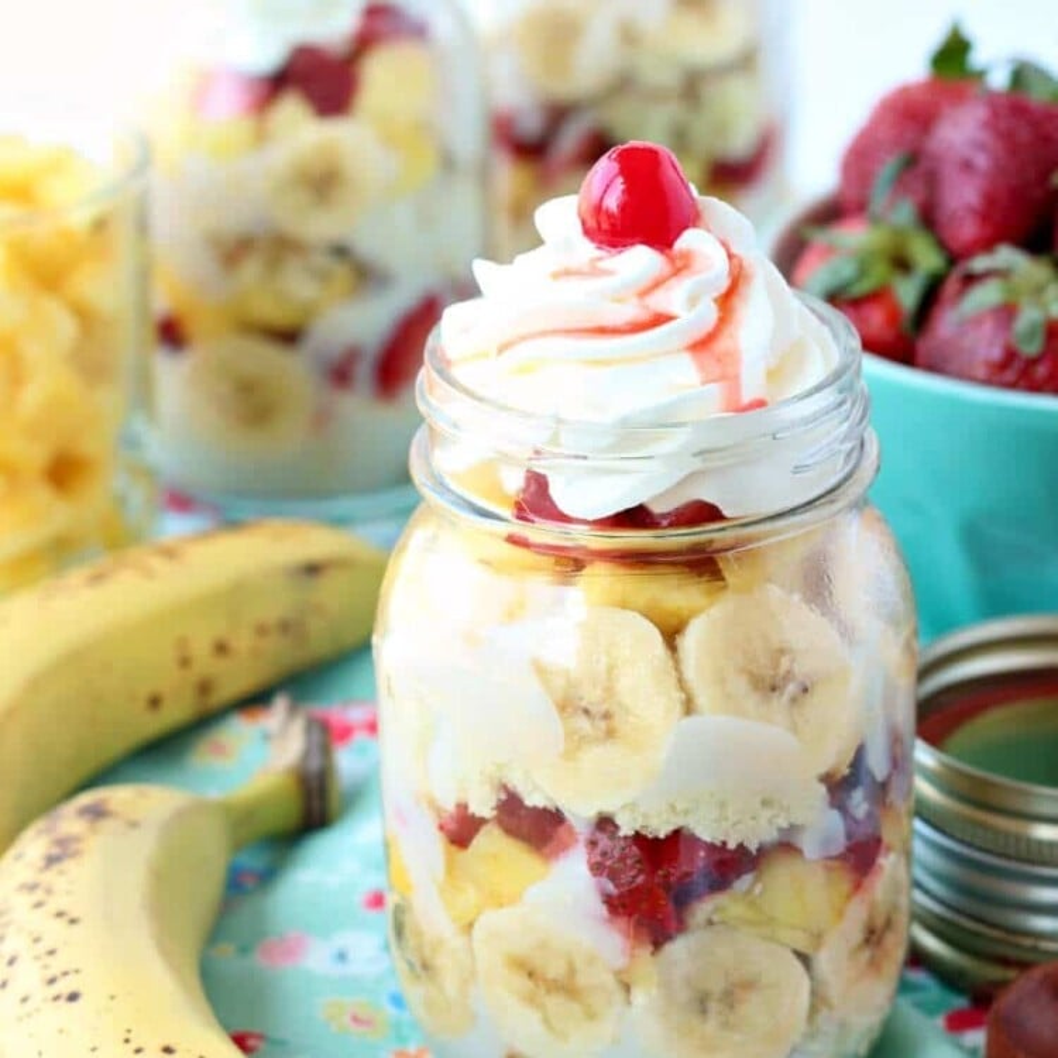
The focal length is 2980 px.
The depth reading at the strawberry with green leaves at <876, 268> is 59 cm.
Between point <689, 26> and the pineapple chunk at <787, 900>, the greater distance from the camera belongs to point <689, 26>.
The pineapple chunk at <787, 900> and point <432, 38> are 27 cm apart.
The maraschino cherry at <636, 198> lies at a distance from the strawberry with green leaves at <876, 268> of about 15 cm.
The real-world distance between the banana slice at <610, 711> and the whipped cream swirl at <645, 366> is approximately 5 cm.
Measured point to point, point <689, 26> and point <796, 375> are 26 cm apart.
